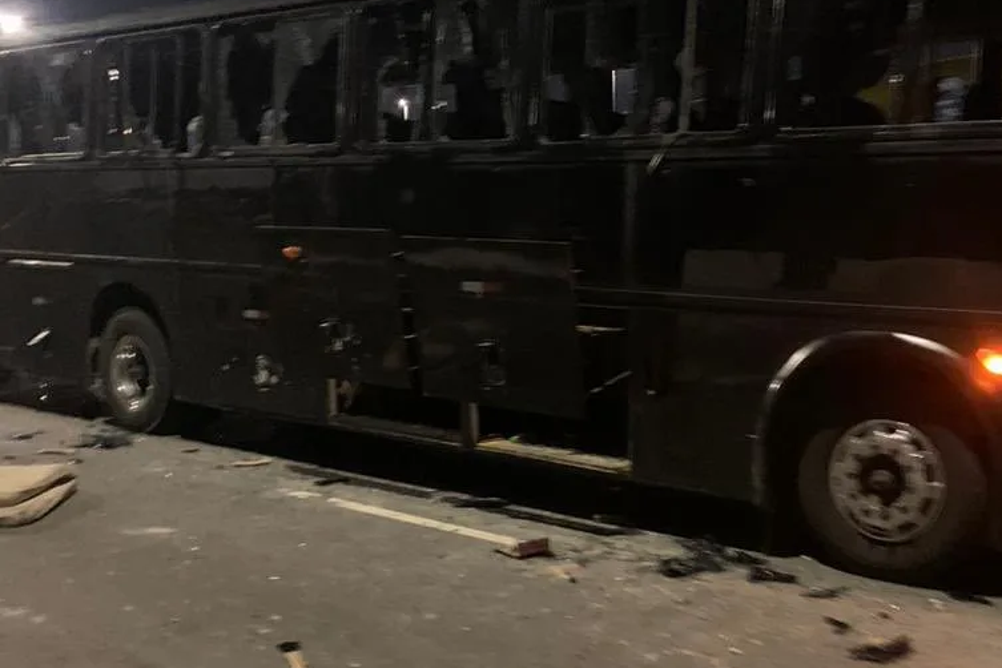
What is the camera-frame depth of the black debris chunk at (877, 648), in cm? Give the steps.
Edges: (852, 658), (913, 645)
Actual size across the view ≈ 27.1 cm
Size in the image = √((913 − 852)² + (658 − 645)²) = 62 px
Focal length ≈ 1140 px
Distance = focal length × actual size ÷ size in the image = 1140 × 27.1 ÷ 62 = 498.3 cm
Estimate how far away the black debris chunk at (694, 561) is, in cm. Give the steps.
Edges: (656, 572), (722, 556)
Actual size across the view ≈ 36.7 cm
Size in the image = √((722 − 656)² + (572 − 556)²) = 68 px
Distance = focal length × actual size ÷ size in the image = 1140 × 36.7 ÷ 68 = 615.3 cm
